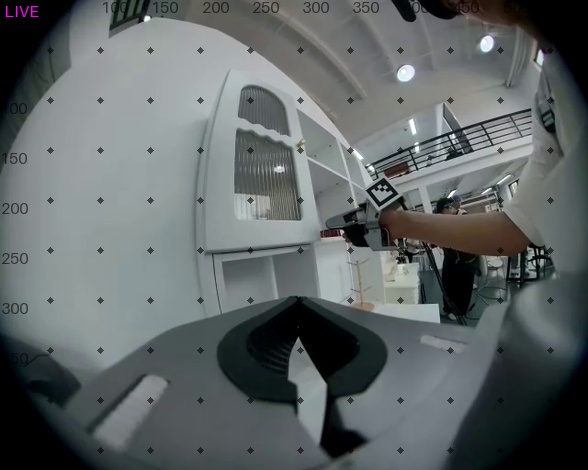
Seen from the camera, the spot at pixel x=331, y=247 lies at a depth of 35.9 inches.
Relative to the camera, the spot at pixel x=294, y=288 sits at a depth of 18.9 inches.
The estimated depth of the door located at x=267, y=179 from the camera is 12.8 inches.
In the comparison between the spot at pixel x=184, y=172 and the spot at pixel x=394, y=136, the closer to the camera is the spot at pixel x=184, y=172.
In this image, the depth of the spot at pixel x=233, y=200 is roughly 10.2 inches.
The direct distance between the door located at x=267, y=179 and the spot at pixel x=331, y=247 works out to 27.5 inches.
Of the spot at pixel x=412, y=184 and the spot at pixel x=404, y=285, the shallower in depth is the spot at pixel x=404, y=285.
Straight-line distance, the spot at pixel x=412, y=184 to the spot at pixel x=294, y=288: 202.6 inches.
